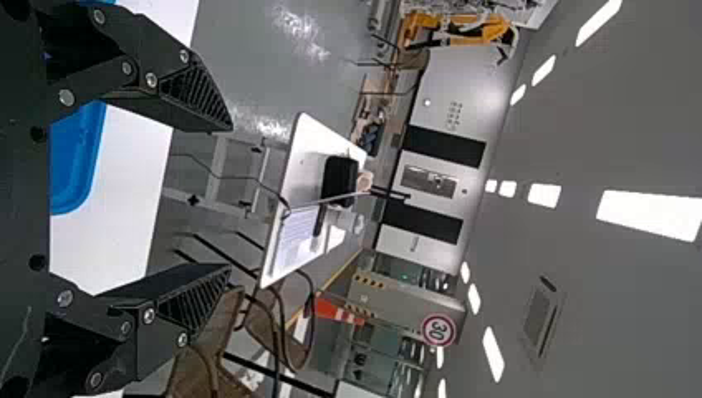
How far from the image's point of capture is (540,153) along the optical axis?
576.0 cm

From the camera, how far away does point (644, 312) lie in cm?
237.7

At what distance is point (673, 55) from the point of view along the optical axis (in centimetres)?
290.3

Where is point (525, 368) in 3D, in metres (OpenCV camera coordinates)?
(1.933, 1.903, 3.945)

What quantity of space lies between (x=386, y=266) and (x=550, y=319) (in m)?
6.603

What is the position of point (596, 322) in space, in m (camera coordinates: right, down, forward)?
(1.994, 1.016, 2.885)

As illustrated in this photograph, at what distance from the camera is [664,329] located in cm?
216.4

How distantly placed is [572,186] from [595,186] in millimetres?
597

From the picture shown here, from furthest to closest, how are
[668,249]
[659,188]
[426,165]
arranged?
[426,165] → [659,188] → [668,249]

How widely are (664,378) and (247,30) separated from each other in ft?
10.257

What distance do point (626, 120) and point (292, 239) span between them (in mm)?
3561

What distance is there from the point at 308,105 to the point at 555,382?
3.360 m

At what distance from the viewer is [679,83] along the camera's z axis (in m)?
2.702

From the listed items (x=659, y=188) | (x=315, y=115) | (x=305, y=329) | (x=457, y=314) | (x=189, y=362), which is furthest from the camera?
(x=457, y=314)

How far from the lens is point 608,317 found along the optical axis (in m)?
2.753

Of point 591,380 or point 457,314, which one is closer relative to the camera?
point 591,380

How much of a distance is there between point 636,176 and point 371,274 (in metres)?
5.690

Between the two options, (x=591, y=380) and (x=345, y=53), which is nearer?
(x=591, y=380)

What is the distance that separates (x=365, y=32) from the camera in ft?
13.335

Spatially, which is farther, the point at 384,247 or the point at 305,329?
the point at 384,247

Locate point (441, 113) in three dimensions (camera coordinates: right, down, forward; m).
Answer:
(2.390, -2.239, 9.540)

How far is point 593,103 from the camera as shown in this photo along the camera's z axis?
421.3 centimetres

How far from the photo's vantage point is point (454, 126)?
31.167 ft
